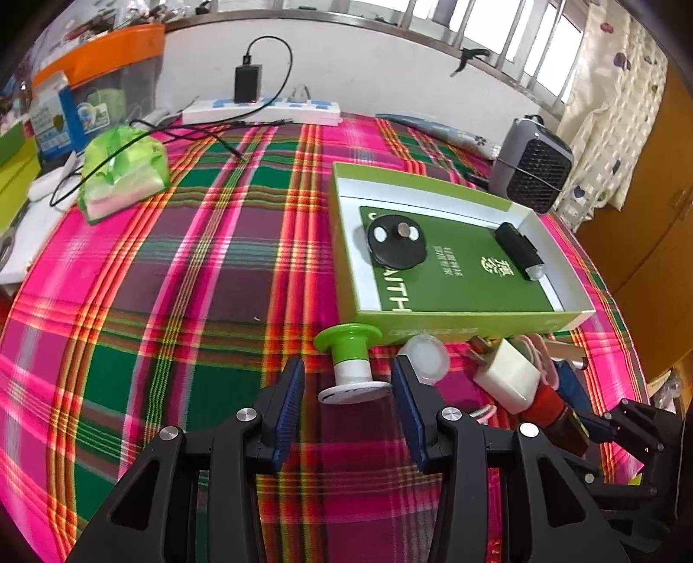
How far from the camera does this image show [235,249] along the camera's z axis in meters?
0.171

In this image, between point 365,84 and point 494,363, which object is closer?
point 494,363

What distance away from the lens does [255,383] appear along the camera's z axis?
4.83 inches

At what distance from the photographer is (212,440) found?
0.067 metres

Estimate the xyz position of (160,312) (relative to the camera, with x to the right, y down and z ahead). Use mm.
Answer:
(-110, 11, 132)

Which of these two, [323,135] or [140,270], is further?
[323,135]

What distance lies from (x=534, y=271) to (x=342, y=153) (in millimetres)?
246

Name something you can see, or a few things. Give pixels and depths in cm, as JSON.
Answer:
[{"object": "green-and-white spool", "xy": [351, 364], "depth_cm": 11.5}]

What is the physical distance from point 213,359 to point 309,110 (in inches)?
14.56

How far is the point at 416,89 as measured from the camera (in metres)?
0.477

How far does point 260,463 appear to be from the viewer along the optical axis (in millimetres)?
64

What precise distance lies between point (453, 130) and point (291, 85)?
352 millimetres

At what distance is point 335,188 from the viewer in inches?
7.11

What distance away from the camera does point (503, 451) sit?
6.1 centimetres

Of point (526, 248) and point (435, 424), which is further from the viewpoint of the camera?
point (526, 248)

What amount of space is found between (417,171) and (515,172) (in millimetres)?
131

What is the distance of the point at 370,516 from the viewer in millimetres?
93

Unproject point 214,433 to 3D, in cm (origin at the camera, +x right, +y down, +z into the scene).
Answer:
(-3.9, 4.1, 6.5)
